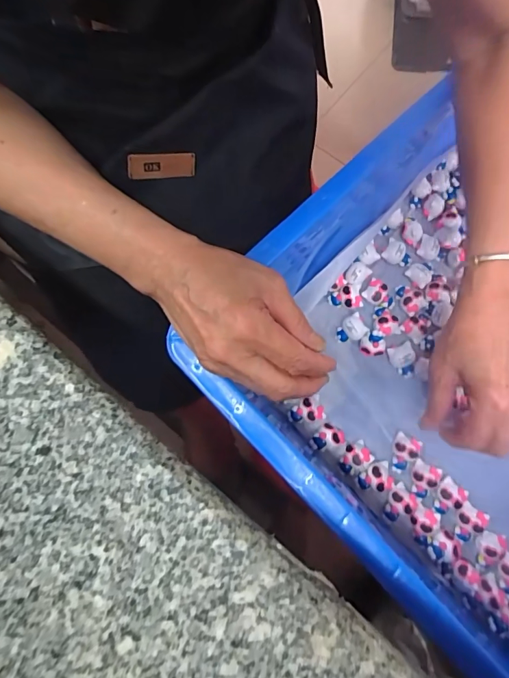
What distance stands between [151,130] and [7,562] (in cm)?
30.9

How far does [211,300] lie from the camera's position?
264 mm

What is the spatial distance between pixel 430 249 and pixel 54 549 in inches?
15.72

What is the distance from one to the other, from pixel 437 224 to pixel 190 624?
1.365 ft

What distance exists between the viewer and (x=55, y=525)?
199mm

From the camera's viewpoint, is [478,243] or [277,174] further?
[277,174]

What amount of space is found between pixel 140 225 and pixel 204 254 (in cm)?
4.6

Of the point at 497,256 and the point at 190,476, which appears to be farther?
the point at 497,256

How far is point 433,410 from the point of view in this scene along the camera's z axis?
34.6 cm

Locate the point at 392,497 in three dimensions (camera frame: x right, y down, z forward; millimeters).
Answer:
(129, 143, 394)

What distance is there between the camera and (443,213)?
0.43 meters

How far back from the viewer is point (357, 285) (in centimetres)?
43.6

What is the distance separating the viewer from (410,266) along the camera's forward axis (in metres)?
0.43

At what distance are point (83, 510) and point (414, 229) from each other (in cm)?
38.6

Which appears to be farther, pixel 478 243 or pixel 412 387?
pixel 412 387

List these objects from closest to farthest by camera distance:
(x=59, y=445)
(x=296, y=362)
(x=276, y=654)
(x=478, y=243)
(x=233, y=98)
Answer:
(x=276, y=654) < (x=59, y=445) < (x=296, y=362) < (x=478, y=243) < (x=233, y=98)

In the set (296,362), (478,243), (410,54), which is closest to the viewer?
(296,362)

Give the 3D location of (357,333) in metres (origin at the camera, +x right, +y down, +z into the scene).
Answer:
(0.106, -0.008, 0.423)

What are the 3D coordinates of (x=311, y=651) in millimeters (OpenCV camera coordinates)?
(24, 121, 179)

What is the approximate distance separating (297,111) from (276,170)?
0.06 m

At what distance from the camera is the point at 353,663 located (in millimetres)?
176

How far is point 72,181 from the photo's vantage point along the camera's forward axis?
0.943 ft

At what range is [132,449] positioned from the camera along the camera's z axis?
7.91 inches
